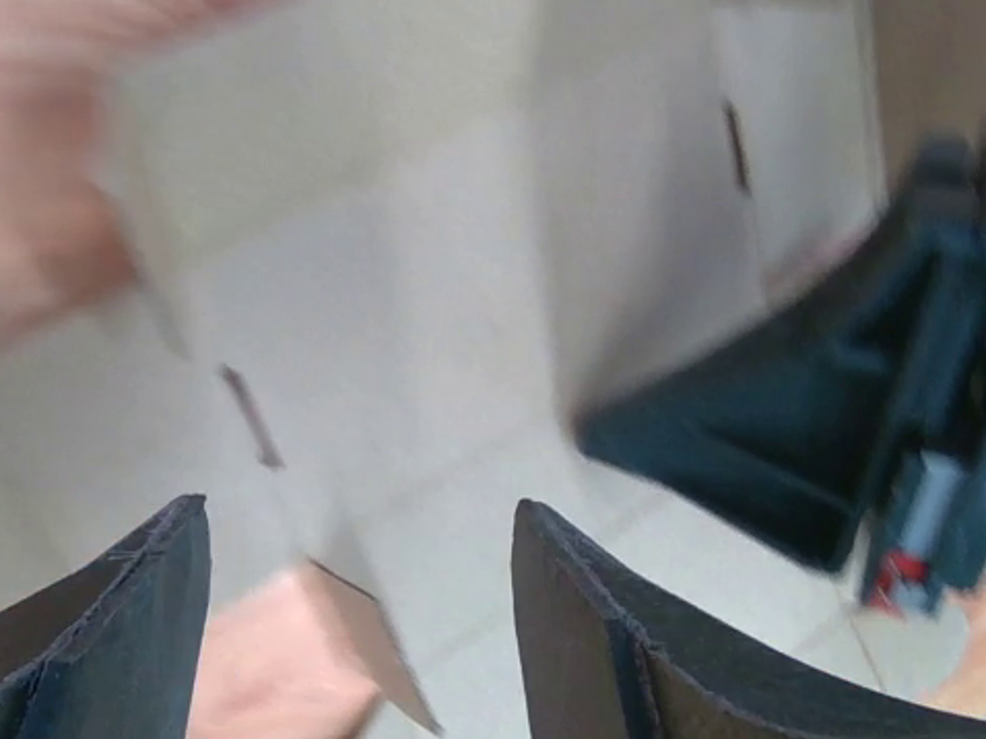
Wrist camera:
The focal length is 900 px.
Checking alignment with the cardboard at <448, 219>: does the arm go left or right? Reply in plain English.
=> Pretty sure it's right.
What is the forward (approach-axis) distance from the jaw tips to the cardboard at <448, 219>, in mm? Roughly is fine. Reply in plain English.
=> 116 millimeters in the pointing direction.
